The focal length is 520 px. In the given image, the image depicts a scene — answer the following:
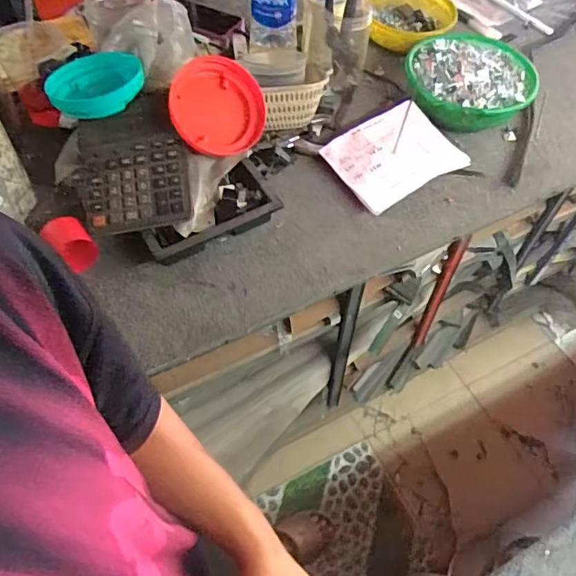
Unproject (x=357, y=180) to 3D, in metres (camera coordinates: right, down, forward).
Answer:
(0.112, -0.173, 0.830)

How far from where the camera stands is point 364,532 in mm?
1457

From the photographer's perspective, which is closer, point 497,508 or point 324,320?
point 324,320

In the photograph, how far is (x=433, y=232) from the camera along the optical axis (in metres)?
0.79

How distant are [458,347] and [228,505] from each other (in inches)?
51.41

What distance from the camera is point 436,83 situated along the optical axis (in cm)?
88.7

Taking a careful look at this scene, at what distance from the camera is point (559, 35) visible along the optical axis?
112.1cm

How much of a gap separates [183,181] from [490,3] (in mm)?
914

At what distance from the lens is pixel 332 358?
1.18m

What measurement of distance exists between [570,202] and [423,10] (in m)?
0.53

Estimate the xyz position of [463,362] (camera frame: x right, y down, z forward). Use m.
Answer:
(0.593, 0.251, 1.745)

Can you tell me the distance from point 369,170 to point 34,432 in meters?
0.68

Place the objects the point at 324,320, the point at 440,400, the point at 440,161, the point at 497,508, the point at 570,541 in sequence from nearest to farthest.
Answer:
the point at 570,541 < the point at 440,161 < the point at 324,320 < the point at 497,508 < the point at 440,400

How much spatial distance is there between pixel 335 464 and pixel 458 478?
380mm

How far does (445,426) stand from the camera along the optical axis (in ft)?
5.45

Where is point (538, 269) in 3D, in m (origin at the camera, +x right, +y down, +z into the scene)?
(0.668, -0.049, 1.374)

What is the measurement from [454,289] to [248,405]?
57.6 cm

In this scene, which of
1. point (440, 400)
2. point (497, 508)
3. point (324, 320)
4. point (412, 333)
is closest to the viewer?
point (324, 320)

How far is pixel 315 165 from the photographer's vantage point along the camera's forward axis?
0.87 metres

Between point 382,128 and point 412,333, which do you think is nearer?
point 382,128

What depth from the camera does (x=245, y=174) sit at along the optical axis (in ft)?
2.62

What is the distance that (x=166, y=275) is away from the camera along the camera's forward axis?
742 mm

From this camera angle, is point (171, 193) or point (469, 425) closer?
point (171, 193)
